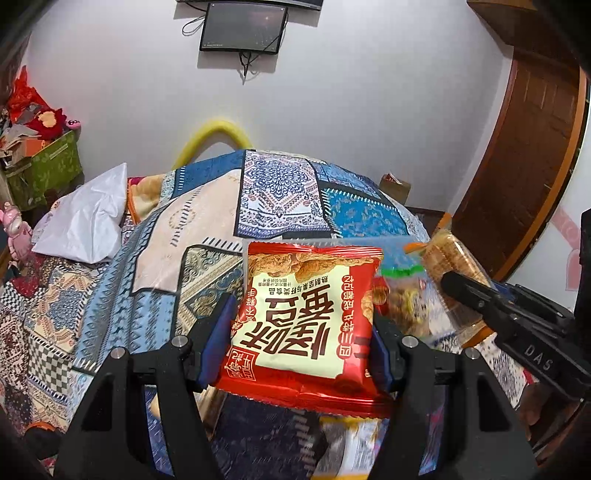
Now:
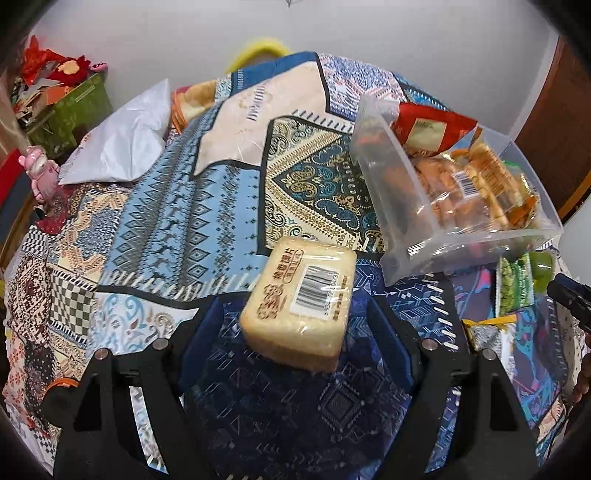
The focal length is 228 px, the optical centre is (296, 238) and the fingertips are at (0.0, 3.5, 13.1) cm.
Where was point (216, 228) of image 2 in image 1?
[144, 341]
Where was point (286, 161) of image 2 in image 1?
[195, 287]
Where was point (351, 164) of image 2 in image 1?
[243, 290]
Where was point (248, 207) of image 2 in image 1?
[164, 329]
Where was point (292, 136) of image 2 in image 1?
[202, 264]
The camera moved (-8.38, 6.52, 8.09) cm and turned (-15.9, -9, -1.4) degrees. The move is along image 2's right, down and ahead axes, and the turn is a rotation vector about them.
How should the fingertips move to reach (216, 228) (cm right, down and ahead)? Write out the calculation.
Match in image 1: (144, 341)
Lens distortion: too large to triangulate
Depth ~ 18.8 cm
Right of the camera ~ -6.9 cm
Down from the camera ~ -0.9 cm
From the fingertips = (right, down, depth) - fingertips = (-6.9, -0.9, 18.8) - (0.0, 3.5, 13.1) = (-6.9, -4.4, 5.7) cm
If I closed now, would that point be between the fingertips? no
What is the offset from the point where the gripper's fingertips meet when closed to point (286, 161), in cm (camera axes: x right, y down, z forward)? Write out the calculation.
Match in image 1: (195, 287)
Lens distortion: too large to triangulate
Depth ~ 23.8 cm
Right of the camera ~ -1.1 cm
Down from the camera ~ -8.4 cm
From the fingertips = (right, down, depth) - fingertips = (-1.1, -8.4, 23.8) - (0.0, 3.5, 13.1) = (-1.1, -11.9, 10.7) cm
If I closed now, would that point be between the fingertips? no
